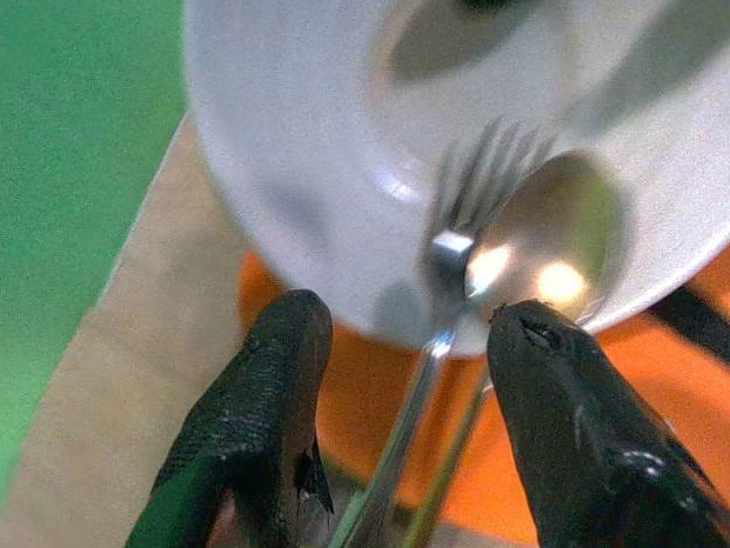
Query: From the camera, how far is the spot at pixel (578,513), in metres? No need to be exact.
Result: 0.06
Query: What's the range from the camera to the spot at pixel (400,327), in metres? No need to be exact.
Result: 0.15
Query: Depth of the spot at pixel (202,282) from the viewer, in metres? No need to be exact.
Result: 0.24
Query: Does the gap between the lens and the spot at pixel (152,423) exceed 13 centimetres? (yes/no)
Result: Yes.
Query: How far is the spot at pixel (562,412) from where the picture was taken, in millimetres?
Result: 67
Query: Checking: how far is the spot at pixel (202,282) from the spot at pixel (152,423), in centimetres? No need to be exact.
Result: 7
